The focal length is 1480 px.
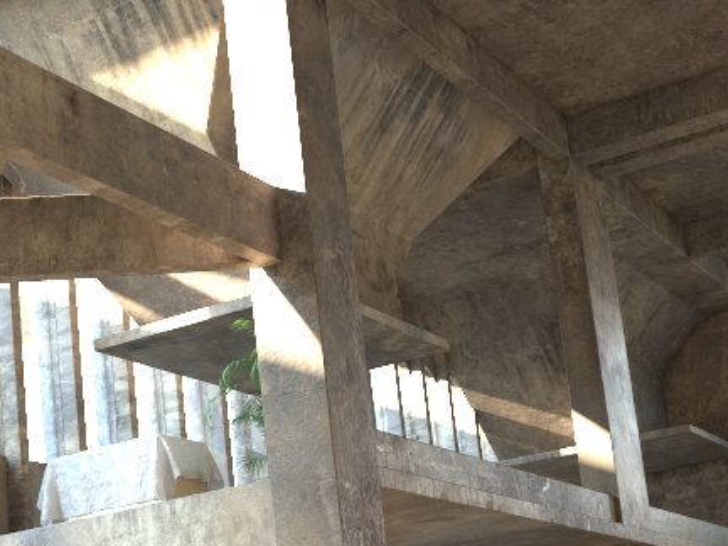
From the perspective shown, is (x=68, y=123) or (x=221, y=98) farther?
(x=221, y=98)

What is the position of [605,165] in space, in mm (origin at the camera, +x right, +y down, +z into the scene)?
(3123, -1353, 19740)

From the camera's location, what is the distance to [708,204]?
23.3 m

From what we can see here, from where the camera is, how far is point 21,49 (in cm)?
1511

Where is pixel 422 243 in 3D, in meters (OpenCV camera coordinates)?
(0.83, -0.40, 21.76)

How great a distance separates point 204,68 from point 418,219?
471 cm

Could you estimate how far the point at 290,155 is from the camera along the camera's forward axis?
40.5ft

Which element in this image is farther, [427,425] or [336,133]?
[427,425]

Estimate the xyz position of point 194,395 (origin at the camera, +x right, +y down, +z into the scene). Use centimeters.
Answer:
(-700, 504, 6083)

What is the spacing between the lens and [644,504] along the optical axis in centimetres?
1868

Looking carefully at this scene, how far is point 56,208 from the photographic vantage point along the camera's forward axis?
39.2 ft

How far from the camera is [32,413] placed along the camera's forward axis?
3508cm

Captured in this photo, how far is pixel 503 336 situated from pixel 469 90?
834 cm

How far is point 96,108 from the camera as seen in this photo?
33.9 feet

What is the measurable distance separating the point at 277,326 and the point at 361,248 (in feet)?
17.3

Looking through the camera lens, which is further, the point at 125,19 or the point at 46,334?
the point at 46,334

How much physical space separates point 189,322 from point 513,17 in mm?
4951

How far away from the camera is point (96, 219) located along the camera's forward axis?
11965 millimetres

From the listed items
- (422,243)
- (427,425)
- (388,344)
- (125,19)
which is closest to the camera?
(125,19)

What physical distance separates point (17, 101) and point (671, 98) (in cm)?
1103

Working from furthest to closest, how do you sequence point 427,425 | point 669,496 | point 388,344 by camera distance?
point 669,496 → point 427,425 → point 388,344

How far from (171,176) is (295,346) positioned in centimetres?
183

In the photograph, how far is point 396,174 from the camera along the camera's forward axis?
57.9ft
